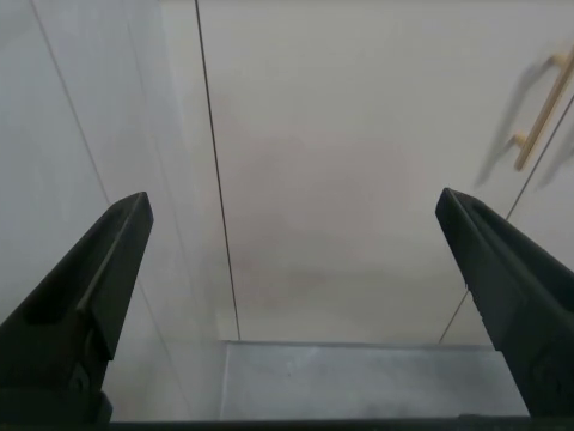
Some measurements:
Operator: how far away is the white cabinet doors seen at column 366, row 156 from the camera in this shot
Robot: roughly 0.475 m
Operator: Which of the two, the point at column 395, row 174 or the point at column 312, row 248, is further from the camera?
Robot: the point at column 312, row 248
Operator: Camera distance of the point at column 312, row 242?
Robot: roughly 0.594 m
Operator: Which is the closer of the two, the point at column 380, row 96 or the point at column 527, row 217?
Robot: the point at column 380, row 96
